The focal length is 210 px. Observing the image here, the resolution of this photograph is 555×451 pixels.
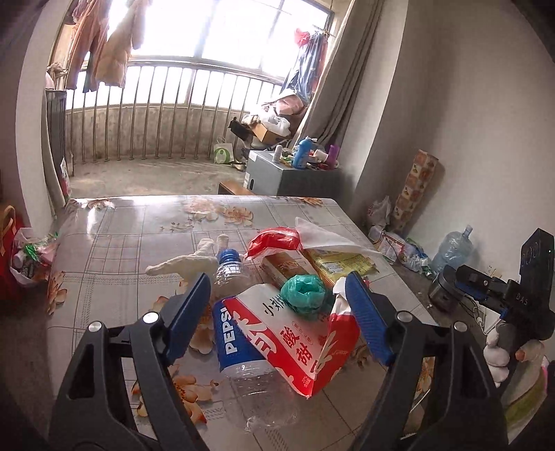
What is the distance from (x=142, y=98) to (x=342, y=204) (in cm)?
211.8

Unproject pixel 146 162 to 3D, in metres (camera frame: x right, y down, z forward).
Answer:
(-1.333, -0.590, 1.782)

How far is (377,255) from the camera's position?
1.548 ft

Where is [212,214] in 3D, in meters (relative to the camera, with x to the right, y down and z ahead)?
(-0.144, -0.014, 0.447)

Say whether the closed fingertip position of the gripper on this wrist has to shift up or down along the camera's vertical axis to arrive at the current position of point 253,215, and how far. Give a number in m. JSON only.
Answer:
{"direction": "up", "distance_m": 0.046}

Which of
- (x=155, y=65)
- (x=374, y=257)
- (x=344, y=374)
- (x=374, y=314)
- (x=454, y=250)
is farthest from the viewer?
(x=155, y=65)

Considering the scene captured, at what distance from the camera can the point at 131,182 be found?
139.1 cm

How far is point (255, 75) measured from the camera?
1934 mm

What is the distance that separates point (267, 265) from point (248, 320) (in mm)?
141

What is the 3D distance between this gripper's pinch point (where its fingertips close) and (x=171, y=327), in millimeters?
78

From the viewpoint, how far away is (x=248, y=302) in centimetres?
20.6

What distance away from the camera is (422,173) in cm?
132.6

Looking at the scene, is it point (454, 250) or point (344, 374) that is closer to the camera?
point (344, 374)

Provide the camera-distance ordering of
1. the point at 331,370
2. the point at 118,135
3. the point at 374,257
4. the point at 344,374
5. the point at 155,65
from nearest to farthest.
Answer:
the point at 331,370, the point at 344,374, the point at 374,257, the point at 155,65, the point at 118,135

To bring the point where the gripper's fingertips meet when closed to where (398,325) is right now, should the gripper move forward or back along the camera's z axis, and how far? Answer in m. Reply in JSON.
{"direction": "back", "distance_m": 0.067}

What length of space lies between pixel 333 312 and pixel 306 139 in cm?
111.0

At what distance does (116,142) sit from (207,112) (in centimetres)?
103.8

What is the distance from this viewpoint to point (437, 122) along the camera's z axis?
128.6 centimetres

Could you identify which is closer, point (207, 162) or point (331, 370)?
point (331, 370)

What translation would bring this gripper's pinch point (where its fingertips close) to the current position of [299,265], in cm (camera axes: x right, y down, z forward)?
(3.3, 3.8, 21.3)

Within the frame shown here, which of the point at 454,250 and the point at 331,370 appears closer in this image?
the point at 331,370

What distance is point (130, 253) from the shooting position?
0.949ft

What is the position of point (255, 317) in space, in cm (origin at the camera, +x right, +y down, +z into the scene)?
(-2.3, 9.5, 19.3)

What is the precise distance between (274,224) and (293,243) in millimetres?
188

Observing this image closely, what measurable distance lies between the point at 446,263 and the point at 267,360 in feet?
5.22

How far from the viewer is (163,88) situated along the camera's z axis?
1.56m

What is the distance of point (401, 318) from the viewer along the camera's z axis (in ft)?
0.22
